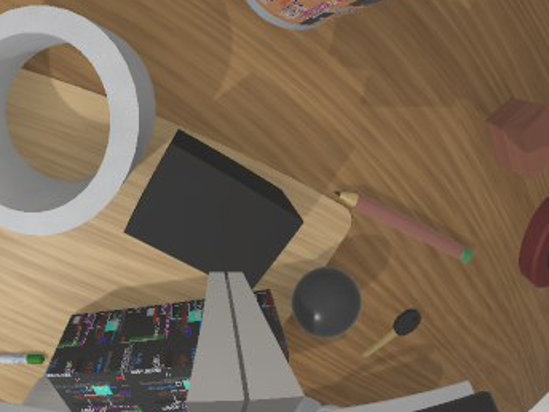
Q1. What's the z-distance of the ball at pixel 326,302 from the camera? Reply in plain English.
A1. In this image, the depth of the ball at pixel 326,302 is roughly 6.8 inches.

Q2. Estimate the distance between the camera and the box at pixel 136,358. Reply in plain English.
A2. The box at pixel 136,358 has a depth from the camera of 6.0 inches.

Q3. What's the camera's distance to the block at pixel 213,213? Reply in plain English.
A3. In this image, the depth of the block at pixel 213,213 is roughly 5.3 inches.

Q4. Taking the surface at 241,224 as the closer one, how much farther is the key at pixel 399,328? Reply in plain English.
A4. The range offset of the key at pixel 399,328 beyond the surface at 241,224 is 4.1 inches.

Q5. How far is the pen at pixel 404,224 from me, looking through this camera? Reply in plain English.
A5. The range from the camera to the pen at pixel 404,224 is 7.9 inches.

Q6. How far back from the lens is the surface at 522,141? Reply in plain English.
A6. From the viewpoint of this photo, the surface at 522,141 is 6.7 inches away.

